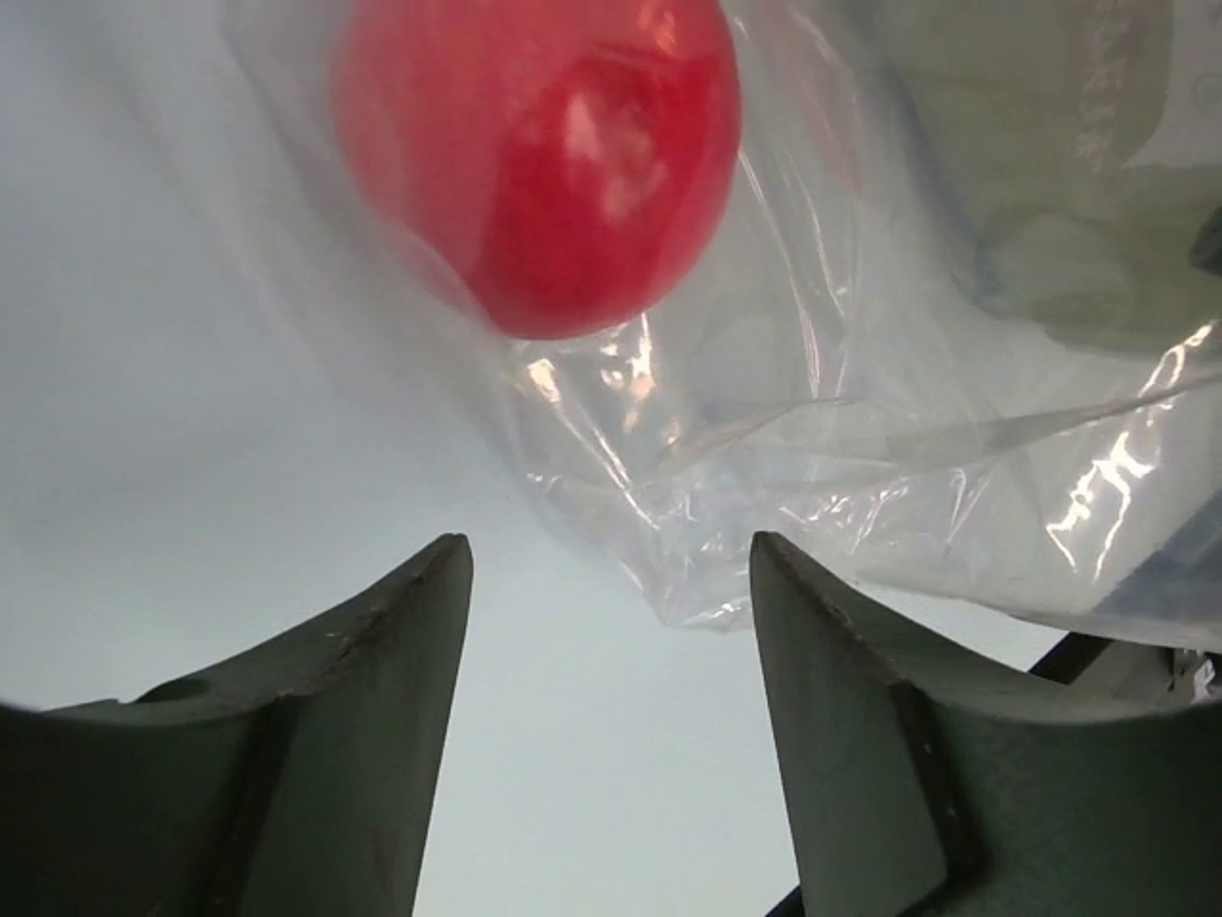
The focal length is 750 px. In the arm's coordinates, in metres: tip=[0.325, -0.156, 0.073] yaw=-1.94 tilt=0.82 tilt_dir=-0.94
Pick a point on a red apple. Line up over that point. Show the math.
Red apple: pixel (548, 142)
Spot straight below the gripper: (486, 486)
Offset right in the image: about -0.010 m (as if seen from straight overhead; perspective puts the point's pixel right of the landing spot)
Offset up in the image: about 0.076 m
Image right, in the arm's axes = (cos(yaw), sin(yaw)) = (cos(-1.94), sin(-1.94)) = (-0.361, -0.933)
Image up, in the arm's axes = (-sin(yaw), cos(yaw)) = (0.933, -0.361)
Move = offset right * image right + offset up * image up = -0.010 * (-0.361, -0.933) + 0.076 * (0.933, -0.361) = (0.075, -0.018) m
Goal = tip + move = (0.325, -0.156) + (0.075, -0.018) = (0.400, -0.174) m
Length of the move = sqrt(0.075^2 + (-0.018)^2) = 0.077 m
Already lined up (within 0.02 m)? 0.077 >= 0.02, so no
